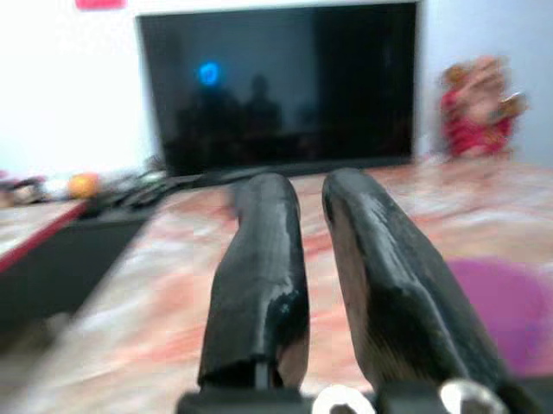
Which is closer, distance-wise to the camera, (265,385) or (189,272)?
(265,385)

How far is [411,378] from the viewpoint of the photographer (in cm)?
6.3

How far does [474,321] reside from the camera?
64mm

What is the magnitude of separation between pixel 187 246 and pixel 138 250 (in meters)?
0.08

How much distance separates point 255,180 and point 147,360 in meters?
0.26

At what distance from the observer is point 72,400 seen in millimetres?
263

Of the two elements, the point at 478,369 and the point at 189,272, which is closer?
the point at 478,369

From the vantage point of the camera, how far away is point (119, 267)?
0.48m

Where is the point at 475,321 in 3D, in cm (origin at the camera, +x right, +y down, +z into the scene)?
(3.8, 2.2, 6.4)

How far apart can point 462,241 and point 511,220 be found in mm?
108

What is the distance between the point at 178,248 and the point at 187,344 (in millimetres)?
227

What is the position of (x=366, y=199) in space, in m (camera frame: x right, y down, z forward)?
(0.020, 0.000, 0.076)

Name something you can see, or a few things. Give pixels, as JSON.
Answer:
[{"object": "dark TV", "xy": [276, 86]}]

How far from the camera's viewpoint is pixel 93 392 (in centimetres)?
26.8

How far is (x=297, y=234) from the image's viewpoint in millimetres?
73

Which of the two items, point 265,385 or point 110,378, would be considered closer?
point 265,385

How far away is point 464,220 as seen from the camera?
1.657 ft

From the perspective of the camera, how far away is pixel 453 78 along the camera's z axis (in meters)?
1.31
